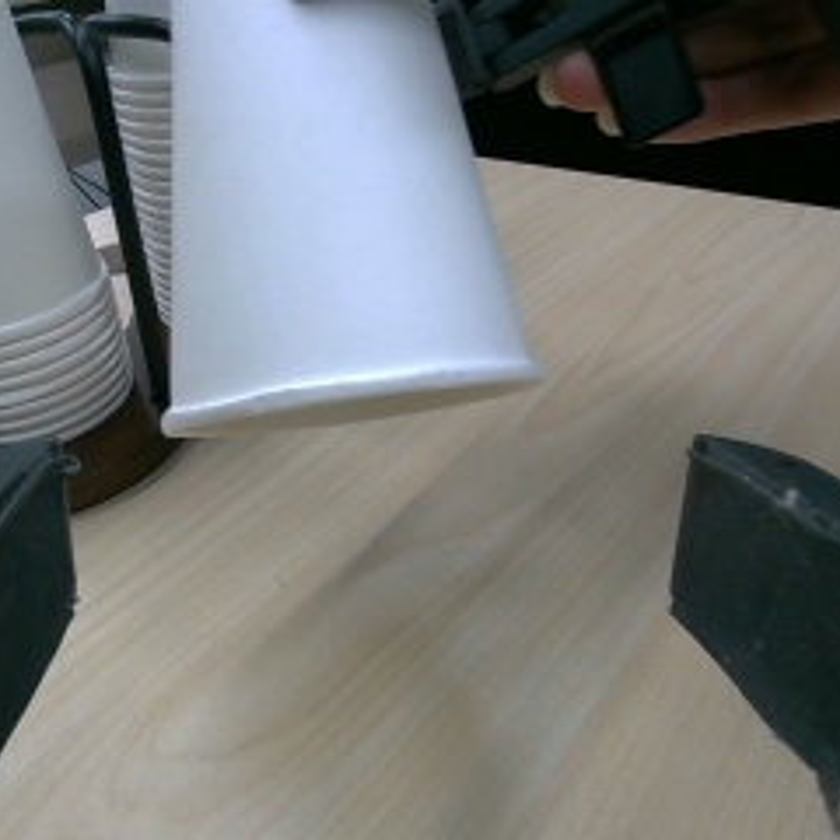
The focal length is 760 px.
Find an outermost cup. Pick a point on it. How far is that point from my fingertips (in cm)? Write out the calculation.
Where the fingertips would meet: pixel (384, 463), depth ≈ 11.2 cm
Outermost cup: pixel (348, 323), depth ≈ 12.7 cm
Forward = object depth - fingertip depth = 12.7 - 11.2 = 1.5 cm
Right of the fingertips ≈ -0.5 cm
Down from the fingertips ≈ -2.3 cm
Distance = sqrt(forward^2 + right^2 + down^2) = sqrt(1.5^2 + (-0.5)^2 + (-2.3)^2) = 2.8 cm
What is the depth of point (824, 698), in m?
0.070
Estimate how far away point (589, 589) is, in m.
0.196
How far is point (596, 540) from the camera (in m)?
0.211
